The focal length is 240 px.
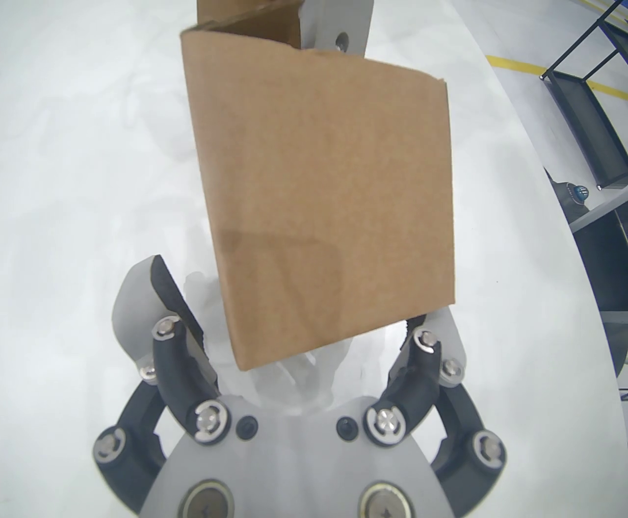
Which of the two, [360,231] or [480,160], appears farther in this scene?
[480,160]

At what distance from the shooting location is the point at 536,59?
1355 millimetres

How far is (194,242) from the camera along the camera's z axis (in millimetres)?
150

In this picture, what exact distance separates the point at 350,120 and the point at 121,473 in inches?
4.70

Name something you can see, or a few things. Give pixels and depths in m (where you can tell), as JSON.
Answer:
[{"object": "crumpled white wad", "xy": [294, 377], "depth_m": 0.138}, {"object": "dark rack", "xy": [588, 122]}]

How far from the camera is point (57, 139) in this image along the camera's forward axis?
6.06 inches

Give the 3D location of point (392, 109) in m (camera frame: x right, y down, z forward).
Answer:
(0.030, -0.049, 0.074)

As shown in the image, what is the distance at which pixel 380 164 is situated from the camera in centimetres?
7.5

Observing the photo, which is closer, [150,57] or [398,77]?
[398,77]

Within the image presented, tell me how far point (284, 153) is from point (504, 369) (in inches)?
8.27

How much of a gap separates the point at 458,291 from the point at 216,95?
193mm

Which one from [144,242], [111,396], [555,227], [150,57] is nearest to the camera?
[111,396]

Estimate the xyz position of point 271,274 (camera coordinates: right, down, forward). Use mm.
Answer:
(-8, 3, 69)

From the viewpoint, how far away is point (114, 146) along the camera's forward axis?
0.160 metres

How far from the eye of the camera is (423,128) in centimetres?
7.8

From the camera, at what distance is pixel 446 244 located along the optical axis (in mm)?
85

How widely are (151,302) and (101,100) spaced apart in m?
0.189

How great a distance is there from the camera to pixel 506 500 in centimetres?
13.5
